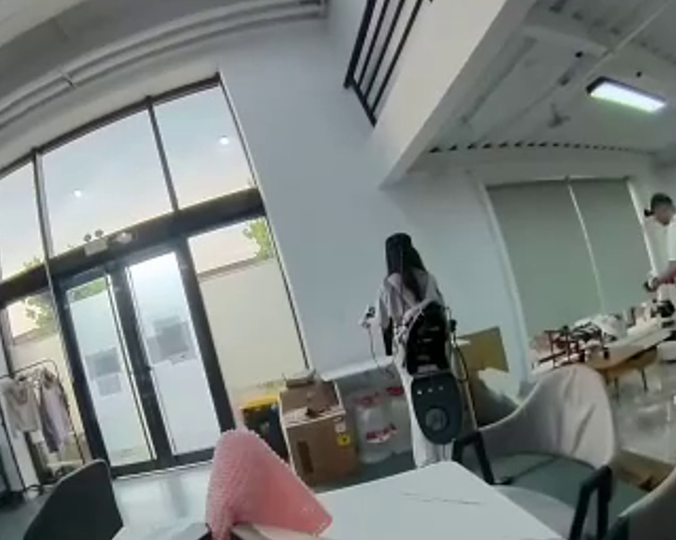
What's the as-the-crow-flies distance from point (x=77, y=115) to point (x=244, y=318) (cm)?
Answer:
306cm.
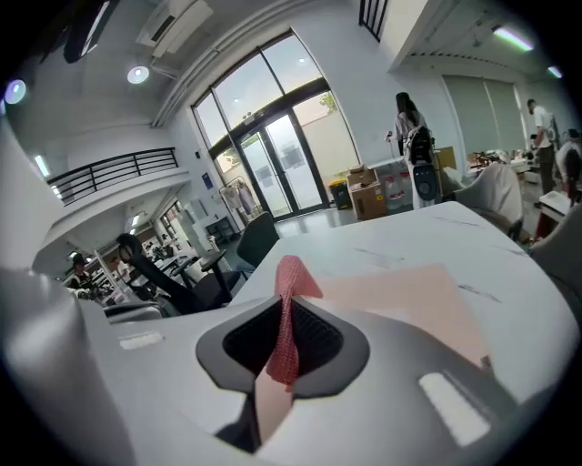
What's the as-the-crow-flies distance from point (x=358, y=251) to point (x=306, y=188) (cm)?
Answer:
281cm.
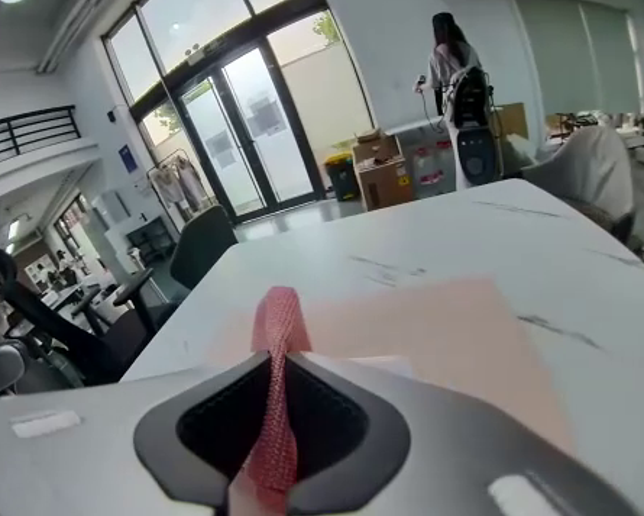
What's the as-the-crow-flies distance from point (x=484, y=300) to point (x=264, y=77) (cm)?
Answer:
312cm.
